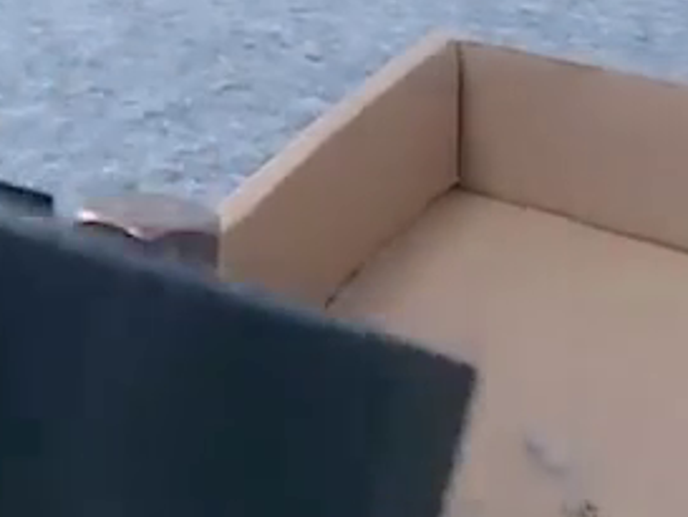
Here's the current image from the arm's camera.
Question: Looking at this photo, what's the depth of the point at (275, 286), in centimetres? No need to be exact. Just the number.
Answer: 21

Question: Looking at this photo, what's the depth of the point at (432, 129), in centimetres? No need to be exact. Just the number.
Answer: 26

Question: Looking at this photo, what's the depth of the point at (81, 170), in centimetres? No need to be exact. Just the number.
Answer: 29

